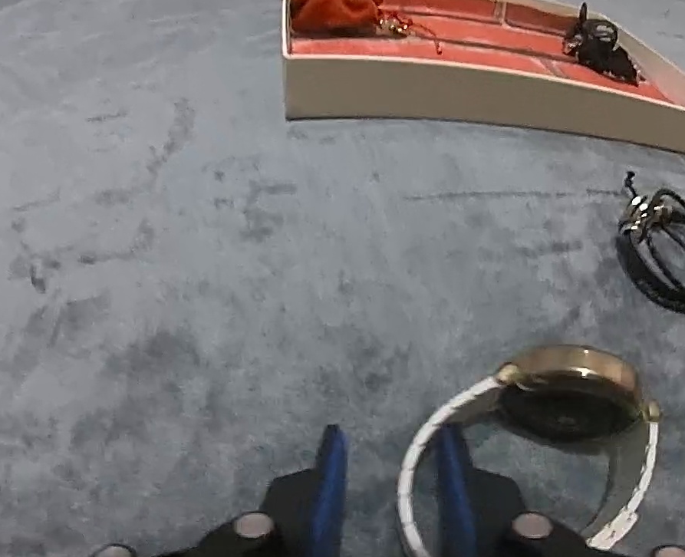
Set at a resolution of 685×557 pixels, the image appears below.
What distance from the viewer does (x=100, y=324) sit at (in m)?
0.147

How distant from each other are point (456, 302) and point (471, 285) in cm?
1.0

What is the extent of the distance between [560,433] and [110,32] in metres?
0.448

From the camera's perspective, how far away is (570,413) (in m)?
0.117

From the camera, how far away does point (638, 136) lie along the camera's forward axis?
250mm

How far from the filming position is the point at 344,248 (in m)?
0.173

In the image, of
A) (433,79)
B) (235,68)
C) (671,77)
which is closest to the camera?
(433,79)

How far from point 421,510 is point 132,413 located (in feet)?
0.286

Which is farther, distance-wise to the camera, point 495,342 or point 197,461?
point 495,342

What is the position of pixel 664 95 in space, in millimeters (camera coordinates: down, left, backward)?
(-172, -282, -329)

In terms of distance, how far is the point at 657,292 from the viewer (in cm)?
16.1

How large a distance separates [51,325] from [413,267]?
13.4cm

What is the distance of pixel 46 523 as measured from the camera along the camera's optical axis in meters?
0.101

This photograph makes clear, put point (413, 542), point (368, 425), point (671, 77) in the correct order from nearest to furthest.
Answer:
1. point (413, 542)
2. point (368, 425)
3. point (671, 77)

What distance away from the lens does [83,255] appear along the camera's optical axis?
16.8cm

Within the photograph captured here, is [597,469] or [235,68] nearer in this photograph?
[597,469]

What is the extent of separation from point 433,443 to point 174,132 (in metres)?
0.194

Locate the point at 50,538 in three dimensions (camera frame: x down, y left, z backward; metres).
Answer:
(0.069, 0.084, -0.098)

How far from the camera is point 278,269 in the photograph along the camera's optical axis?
0.165 meters

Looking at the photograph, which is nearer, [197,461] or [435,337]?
[197,461]

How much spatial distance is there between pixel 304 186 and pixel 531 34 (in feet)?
1.097

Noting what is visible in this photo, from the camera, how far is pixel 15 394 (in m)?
0.127

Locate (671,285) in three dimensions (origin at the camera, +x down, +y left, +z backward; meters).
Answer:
(0.000, -0.133, -0.159)
